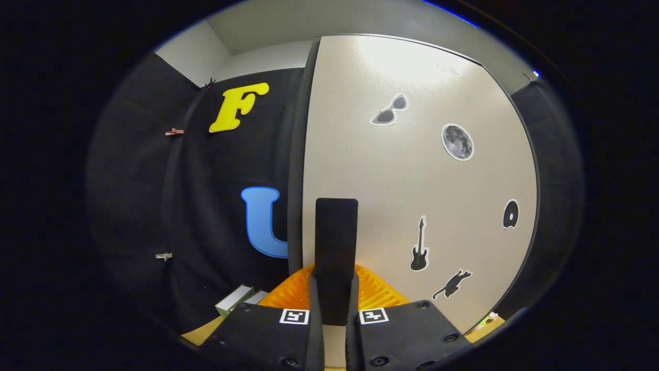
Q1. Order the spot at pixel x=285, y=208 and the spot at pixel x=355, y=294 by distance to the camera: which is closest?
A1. The spot at pixel x=355, y=294

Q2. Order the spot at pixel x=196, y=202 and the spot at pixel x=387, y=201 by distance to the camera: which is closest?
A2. The spot at pixel x=387, y=201

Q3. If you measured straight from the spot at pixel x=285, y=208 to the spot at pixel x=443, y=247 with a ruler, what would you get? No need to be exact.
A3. 51 centimetres

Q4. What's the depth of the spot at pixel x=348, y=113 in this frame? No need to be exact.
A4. 15 centimetres

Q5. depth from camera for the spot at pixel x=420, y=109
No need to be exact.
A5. 15 centimetres

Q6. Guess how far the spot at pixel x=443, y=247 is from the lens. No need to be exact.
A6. 13 centimetres

